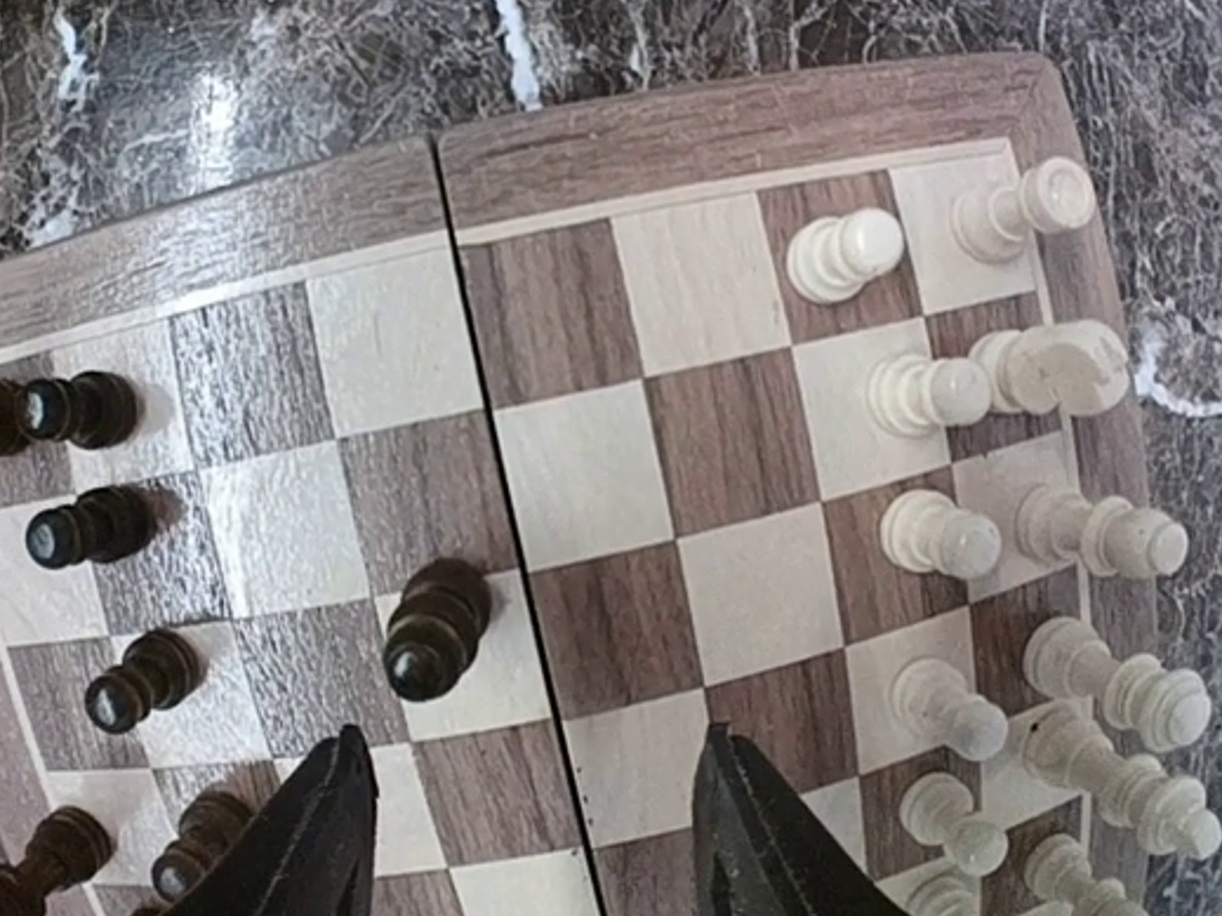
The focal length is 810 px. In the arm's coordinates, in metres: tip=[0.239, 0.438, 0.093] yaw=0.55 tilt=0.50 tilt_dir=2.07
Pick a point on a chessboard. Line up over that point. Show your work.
Chessboard: at (519, 347)
Going straight down, the gripper lands at: (528, 657)
Offset right in the picture ≈ -0.001 m
Offset up in the picture ≈ 0.058 m
Picture right, in the arm's axes = (cos(yaw), sin(yaw)) = (cos(0.55), sin(0.55)) = (0.853, 0.523)
Picture up, in the arm's axes = (-sin(yaw), cos(yaw)) = (-0.523, 0.853)
Move = offset right × picture right + offset up × picture up = -0.001 × (0.853, 0.523) + 0.058 × (-0.523, 0.853) = (-0.031, 0.049) m
New position = tip + move = (0.239, 0.438) + (-0.031, 0.049) = (0.208, 0.487) m
Distance to move = √((-0.031)² + 0.049²) = 0.058 m
Lined up to begin with (within 0.02 m)? 0.058 ≥ 0.02, so no
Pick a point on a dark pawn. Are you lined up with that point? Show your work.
Dark pawn: at (158, 672)
Going straight down, the gripper lands at: (528, 657)
Offset right in the picture ≈ -0.070 m
Offset up in the picture ≈ -0.004 m
Picture right, in the arm's axes = (cos(yaw), sin(yaw)) = (cos(0.55), sin(0.55)) = (0.853, 0.523)
Picture up, in the arm's axes = (-sin(yaw), cos(yaw)) = (-0.523, 0.853)
Move = offset right × picture right + offset up × picture up = -0.070 × (0.853, 0.523) + (-0.004) × (-0.523, 0.853) = (-0.058, -0.040) m
New position = tip + move = (0.239, 0.438) + (-0.058, -0.040) = (0.181, 0.398) m
Distance to move = √((-0.058)² + (-0.040)²) = 0.070 m
Lined up (within 0.02 m)? 0.070 ≥ 0.02, so no
